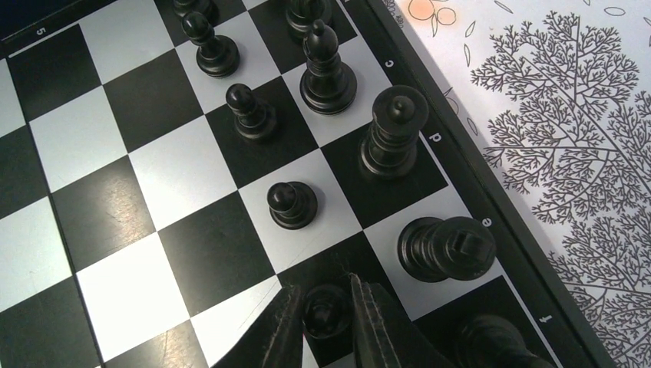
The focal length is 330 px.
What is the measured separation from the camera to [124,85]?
0.411 feet

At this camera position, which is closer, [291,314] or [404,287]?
[291,314]

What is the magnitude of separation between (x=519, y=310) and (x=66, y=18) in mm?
199

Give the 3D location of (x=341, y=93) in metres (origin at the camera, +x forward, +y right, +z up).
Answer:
(0.107, 0.005, 0.030)

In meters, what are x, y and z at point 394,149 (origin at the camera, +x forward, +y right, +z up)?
(0.085, 0.017, 0.010)

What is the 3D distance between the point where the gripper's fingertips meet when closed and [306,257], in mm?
18

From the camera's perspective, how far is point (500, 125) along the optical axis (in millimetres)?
126

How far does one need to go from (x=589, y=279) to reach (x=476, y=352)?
0.060 meters

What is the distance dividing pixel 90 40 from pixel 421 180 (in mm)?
140

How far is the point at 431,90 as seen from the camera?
0.114 metres

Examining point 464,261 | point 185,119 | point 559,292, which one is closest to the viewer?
point 464,261

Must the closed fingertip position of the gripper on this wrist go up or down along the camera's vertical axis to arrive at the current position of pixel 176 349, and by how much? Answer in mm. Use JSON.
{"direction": "down", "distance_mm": 19}

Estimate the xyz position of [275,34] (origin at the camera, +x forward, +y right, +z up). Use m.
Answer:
(0.123, -0.019, 0.057)

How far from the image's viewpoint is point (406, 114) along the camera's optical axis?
72 millimetres

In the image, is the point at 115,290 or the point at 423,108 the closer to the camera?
the point at 423,108

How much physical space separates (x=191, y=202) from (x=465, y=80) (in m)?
0.114

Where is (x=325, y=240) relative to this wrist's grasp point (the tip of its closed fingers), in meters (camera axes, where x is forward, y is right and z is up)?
(0.012, -0.002, 0.017)

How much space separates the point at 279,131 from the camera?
11.6cm

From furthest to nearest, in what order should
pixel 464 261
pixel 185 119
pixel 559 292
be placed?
pixel 185 119 → pixel 559 292 → pixel 464 261

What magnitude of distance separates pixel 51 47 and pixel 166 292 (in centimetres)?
11.0

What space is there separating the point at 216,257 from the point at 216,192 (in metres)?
0.022

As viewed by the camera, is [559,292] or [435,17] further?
[435,17]

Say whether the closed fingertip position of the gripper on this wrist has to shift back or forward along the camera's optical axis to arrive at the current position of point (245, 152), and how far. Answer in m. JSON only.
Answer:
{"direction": "forward", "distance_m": 0.020}

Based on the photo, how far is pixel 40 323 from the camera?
0.363 ft

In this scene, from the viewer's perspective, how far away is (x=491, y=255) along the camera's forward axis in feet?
0.205

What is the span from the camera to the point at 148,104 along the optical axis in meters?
0.123

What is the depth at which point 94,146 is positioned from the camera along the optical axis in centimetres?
12.2
